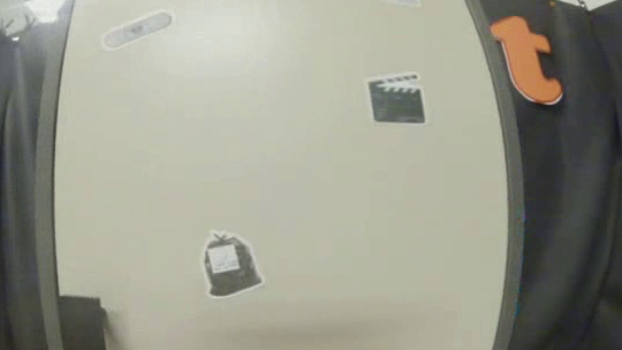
What is the depth value of point (494,324)?
Options: 38 cm | 19 cm | 27 cm | 13 cm
=> 27 cm
Point (377,46) or point (226,299), farther from camera?
Options: point (377,46) | point (226,299)
=> point (377,46)
Give the 3D distance separating point (377,46) and point (225,307).
Options: 17 cm | 25 cm
=> 25 cm
distance camera point (158,316)
Options: 23 cm | 11 cm
=> 23 cm
I'd like the distance from the camera to point (262,51).
Options: 27 cm | 47 cm
=> 27 cm
Distance between point (262,51) and point (158,316) please
Options: 24 cm | 77 cm | 139 cm | 43 cm
=> 24 cm
